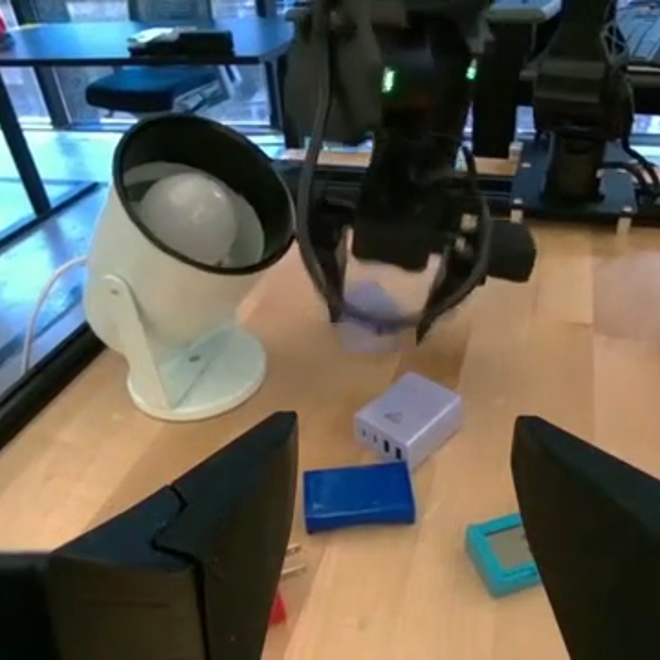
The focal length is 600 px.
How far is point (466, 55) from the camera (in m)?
0.349
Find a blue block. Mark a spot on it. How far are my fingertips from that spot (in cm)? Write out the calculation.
Where the fingertips would meet: at (403, 439), depth ~ 11.0 cm
Blue block: at (352, 495), depth ~ 33.4 cm
Forward = object depth - fingertip depth = 33.4 - 11.0 = 22.4 cm
Right of the fingertips ~ -0.8 cm
Down from the fingertips ~ 7.1 cm
Distance = sqrt(forward**2 + right**2 + down**2) = sqrt(22.4**2 + (-0.8)**2 + 7.1**2) = 23.5 cm
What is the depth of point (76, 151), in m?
3.554
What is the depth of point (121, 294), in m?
0.353
